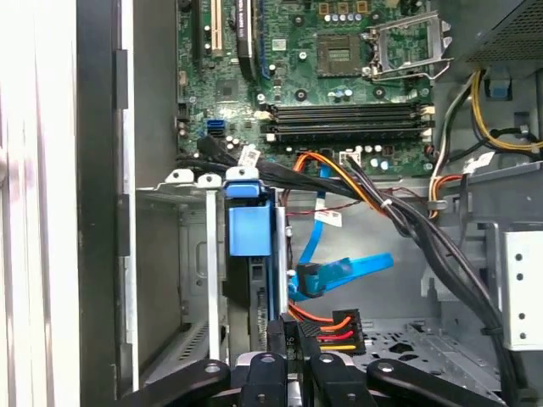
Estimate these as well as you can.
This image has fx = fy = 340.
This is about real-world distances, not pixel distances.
Question: How much is the distance from pixel (373, 343) to pixel (390, 214)?
Answer: 12.2 cm

Question: How far from pixel (186, 260) is pixel (517, 273)?
Answer: 26.9 cm

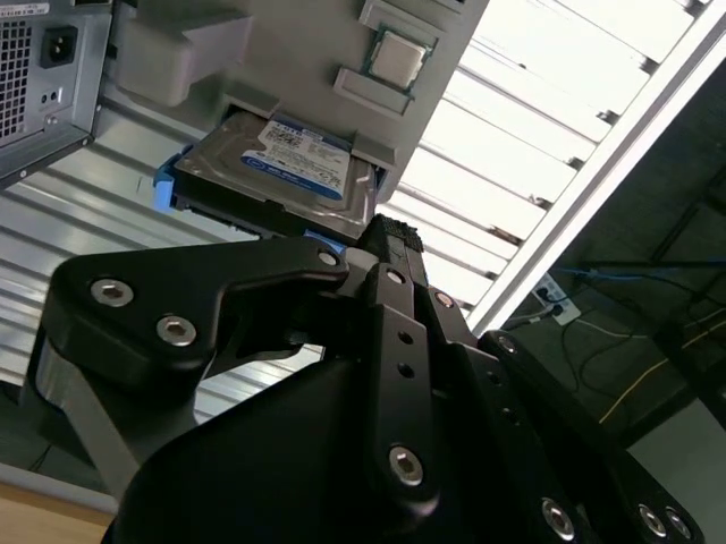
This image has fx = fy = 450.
Question: How much is the distance from the CPU chip near (399, 53) to the disk near (284, 170)?
Answer: 12.6 cm

Question: How far from pixel (592, 134) is pixel (300, 238)?
Answer: 31.6 cm

